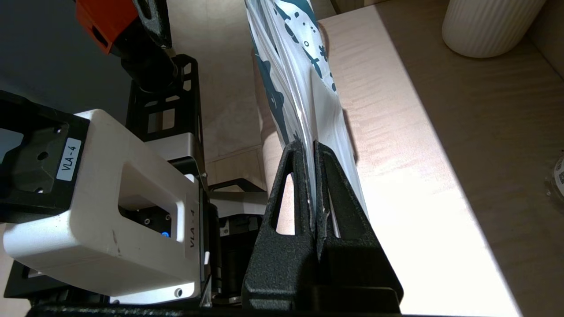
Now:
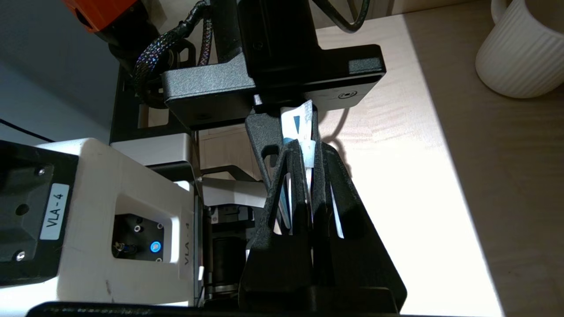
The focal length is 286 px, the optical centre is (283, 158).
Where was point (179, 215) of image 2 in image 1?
[184, 201]
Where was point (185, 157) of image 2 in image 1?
[190, 153]
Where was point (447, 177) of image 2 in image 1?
[425, 131]
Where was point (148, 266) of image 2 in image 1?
[154, 235]
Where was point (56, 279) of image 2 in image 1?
[69, 212]
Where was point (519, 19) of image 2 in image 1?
out of view
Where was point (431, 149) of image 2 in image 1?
[408, 110]
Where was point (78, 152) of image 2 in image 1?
[89, 117]
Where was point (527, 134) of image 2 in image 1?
[496, 87]
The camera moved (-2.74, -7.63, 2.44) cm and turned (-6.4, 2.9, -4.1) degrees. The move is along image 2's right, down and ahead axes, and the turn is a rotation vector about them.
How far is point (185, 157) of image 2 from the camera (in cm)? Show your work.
Same point in image 1: (190, 153)
Lens distortion: small
Without the rotation = (190, 153) rotated by (6.4, -2.9, 4.1) degrees = (174, 113)
Disparity in y = 113 - 157 = -44 px
Pixels from centre = 113 - 158 = -45 px
Depth = (focal length × move down - pixels from centre × move ahead) / disparity = (286 × (-7.63) - (-45) × 2.44) / (-44) = (-2182.18 - (-109.8)) / (-44) = -2072.38 / (-44) = 47.1 cm
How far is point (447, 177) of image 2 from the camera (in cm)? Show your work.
Same point in image 1: (425, 131)
Lens distortion: small
Without the rotation = (425, 131) rotated by (6.4, -2.9, 4.1) degrees = (412, 109)
Disparity in y = 109 - 177 = -68 px
Pixels from centre = 109 - 158 = -49 px
Depth = (focal length × move down - pixels from centre × move ahead) / disparity = (286 × (-7.63) - (-49) × 2.44) / (-68) = (-2182.18 - (-119.56)) / (-68) = -2062.62 / (-68) = 30.3 cm
